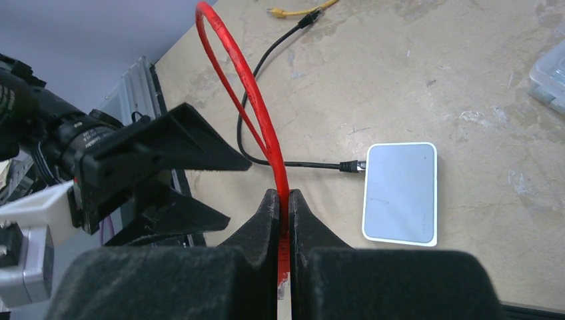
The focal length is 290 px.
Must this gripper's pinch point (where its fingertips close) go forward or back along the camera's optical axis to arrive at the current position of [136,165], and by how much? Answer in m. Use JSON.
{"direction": "forward", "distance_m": 0.056}

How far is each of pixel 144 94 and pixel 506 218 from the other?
2.196 ft

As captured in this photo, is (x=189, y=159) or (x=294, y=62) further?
(x=294, y=62)

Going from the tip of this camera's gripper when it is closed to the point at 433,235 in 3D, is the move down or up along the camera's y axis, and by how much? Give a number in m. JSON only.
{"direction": "down", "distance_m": 0.040}

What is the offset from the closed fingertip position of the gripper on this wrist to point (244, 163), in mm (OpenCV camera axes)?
(-36, -27, 106)

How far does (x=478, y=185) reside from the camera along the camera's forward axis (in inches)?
10.96

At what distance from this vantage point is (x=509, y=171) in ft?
0.885

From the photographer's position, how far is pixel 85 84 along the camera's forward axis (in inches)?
27.35

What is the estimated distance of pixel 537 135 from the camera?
0.268 meters

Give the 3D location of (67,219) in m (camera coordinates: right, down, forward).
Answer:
(-0.167, 0.042, 0.217)

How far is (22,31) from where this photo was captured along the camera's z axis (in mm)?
565

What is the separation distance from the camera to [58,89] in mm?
680

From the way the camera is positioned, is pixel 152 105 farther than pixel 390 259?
Yes

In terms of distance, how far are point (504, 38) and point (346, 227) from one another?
0.878ft

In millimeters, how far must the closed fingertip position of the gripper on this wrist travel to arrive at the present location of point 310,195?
220

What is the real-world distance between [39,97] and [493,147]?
0.420 metres

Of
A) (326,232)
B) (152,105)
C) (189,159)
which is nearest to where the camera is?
(326,232)

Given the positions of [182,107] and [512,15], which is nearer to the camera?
[182,107]

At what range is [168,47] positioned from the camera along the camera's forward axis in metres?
0.700

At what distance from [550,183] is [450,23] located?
0.212 meters

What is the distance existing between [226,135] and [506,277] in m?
0.396

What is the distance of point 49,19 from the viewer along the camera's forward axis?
0.565 m

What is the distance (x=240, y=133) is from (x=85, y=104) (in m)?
0.529

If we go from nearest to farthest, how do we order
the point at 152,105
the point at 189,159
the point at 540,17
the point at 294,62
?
the point at 189,159 → the point at 540,17 → the point at 294,62 → the point at 152,105

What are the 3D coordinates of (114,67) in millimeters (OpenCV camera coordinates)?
(-420, -234, 692)

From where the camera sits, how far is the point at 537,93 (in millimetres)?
273

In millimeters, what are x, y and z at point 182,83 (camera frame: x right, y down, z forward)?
(-217, -165, 590)
